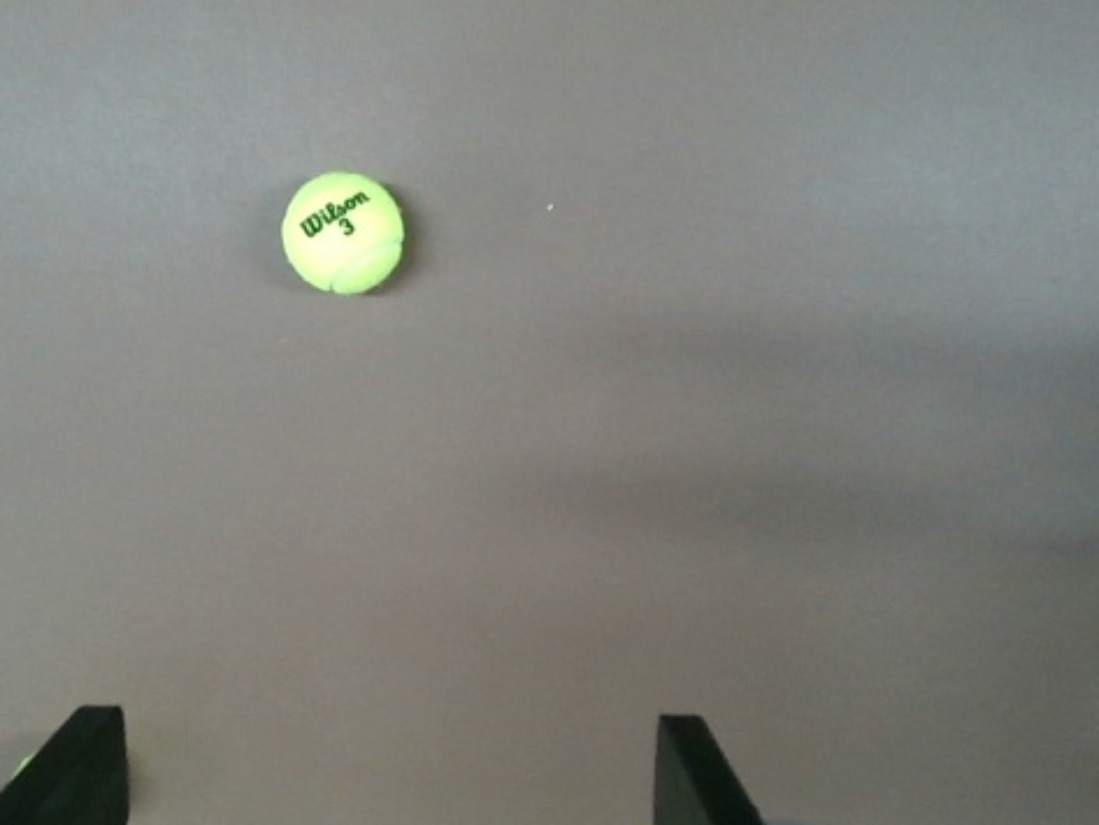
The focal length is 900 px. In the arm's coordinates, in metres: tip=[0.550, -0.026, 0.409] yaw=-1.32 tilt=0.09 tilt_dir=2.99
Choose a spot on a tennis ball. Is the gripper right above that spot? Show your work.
Tennis ball: at (340, 226)
Where the gripper would land: (454, 412)
Gap right in the image: about -0.059 m
Gap up in the image: about 0.114 m
Image right, in the arm's axes = (cos(yaw), sin(yaw)) = (cos(-1.32), sin(-1.32)) = (0.248, -0.969)
Image up, in the arm's axes = (-sin(yaw), cos(yaw)) = (0.969, 0.248)
Move = gap right * image right + gap up * image up = -0.059 * (0.248, -0.969) + 0.114 * (0.969, 0.248) = (0.096, 0.085) m
Goal = tip + move = (0.550, -0.026) + (0.096, 0.085) = (0.646, 0.059) m
Length of the move = sqrt(0.096^2 + 0.085^2) = 0.128 m
Lined up (within 0.02 m)? 0.128 >= 0.02, so no
